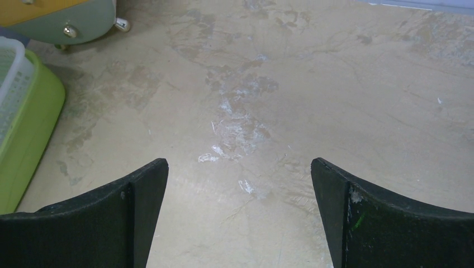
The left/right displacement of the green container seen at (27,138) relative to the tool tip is 0.365 meters to the left.
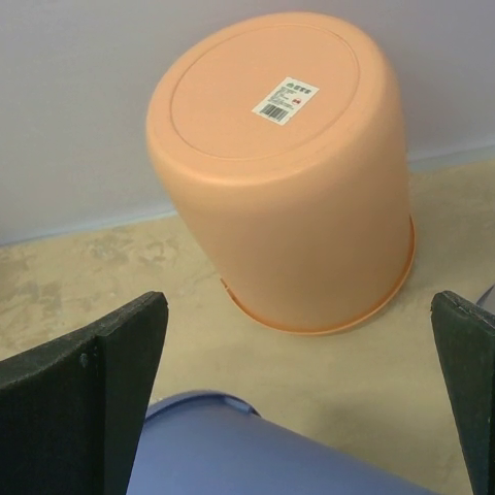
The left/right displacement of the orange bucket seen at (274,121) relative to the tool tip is 0.019 meters to the left.
